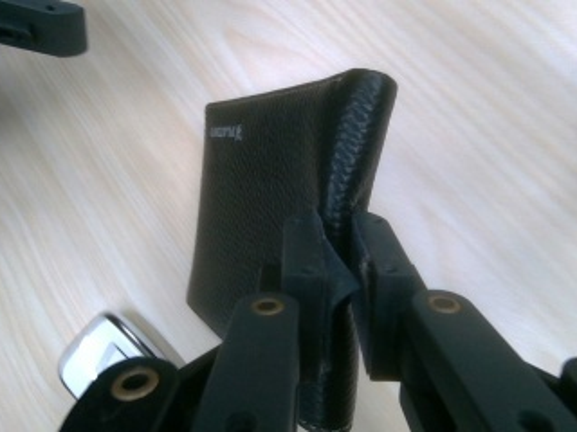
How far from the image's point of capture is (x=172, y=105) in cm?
23.5

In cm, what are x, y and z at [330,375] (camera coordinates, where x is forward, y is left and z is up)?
(9.1, -1.0, -3.7)

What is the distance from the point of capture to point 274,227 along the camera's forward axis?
101 millimetres

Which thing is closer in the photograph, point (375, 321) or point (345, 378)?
point (375, 321)

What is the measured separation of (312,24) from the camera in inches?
9.20

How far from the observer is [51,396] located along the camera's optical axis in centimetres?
20.3

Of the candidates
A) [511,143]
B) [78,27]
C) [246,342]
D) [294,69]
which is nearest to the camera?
[246,342]

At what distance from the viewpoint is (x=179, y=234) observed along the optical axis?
21.4cm

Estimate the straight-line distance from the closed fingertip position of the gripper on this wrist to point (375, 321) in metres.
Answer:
0.044

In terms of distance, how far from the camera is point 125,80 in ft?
0.800

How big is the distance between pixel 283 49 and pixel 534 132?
145 mm

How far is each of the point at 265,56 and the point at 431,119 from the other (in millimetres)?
103

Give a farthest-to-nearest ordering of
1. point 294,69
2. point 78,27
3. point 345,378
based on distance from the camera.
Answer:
1. point 294,69
2. point 78,27
3. point 345,378

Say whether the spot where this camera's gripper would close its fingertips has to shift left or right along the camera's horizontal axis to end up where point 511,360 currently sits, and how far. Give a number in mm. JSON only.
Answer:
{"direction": "right", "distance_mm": 19}

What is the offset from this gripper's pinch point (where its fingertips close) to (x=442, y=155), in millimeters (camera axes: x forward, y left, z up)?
(90, -69, 38)

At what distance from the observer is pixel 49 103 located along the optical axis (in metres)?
0.247

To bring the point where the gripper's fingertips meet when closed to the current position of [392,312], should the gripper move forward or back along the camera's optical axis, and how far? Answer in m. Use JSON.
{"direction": "back", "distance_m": 0.042}

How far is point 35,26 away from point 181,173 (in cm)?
9.2

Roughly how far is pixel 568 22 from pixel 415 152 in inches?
4.47

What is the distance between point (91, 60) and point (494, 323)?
0.907ft

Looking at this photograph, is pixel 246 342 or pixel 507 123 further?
pixel 507 123

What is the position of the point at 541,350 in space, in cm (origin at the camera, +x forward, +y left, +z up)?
(17.4, -11.5, -6.1)

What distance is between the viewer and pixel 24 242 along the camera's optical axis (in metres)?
0.226

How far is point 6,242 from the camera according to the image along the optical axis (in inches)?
8.98

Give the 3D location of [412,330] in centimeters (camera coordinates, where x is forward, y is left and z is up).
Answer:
(6.4, -2.0, -1.9)

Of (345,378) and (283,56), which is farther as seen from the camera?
(283,56)

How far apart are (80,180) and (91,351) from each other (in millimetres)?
99
